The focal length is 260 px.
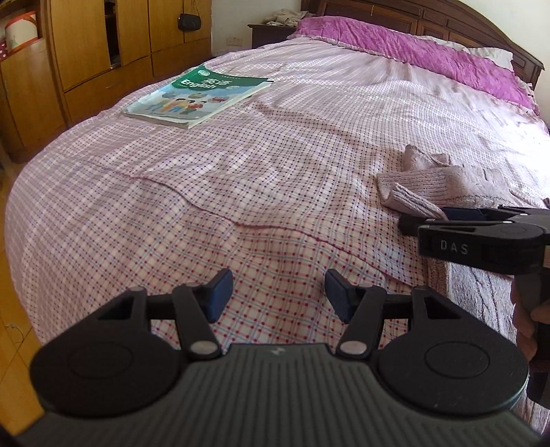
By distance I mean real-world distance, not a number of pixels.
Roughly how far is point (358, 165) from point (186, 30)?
2.319m

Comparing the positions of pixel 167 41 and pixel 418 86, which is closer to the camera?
pixel 418 86

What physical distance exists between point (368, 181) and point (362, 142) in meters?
0.082

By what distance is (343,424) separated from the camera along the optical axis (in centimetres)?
3.5

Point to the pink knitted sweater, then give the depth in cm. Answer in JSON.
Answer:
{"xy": [422, 182], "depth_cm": 25.2}

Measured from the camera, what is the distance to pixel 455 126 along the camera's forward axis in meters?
0.471

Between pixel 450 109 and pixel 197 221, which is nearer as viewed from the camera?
pixel 197 221

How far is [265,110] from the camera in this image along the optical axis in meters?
0.398

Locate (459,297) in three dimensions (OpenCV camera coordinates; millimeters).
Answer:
(146, 69, 160)

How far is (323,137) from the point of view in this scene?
1.101 feet

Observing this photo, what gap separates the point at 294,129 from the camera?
349 mm

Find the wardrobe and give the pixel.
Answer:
[86, 51]

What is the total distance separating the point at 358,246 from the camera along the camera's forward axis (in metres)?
0.188

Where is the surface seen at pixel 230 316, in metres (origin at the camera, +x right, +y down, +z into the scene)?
(-0.032, 0.069, 0.155)

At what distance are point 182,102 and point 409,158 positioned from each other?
1.264 ft

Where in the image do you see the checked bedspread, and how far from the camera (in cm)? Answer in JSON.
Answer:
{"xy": [240, 192], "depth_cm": 24.0}

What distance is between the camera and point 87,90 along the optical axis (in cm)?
119.7

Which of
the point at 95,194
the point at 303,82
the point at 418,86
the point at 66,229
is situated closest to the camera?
the point at 66,229

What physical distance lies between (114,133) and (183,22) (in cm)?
206.8

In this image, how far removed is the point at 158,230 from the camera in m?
0.197

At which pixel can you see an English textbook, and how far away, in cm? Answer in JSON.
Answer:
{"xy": [195, 98], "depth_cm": 42.7}
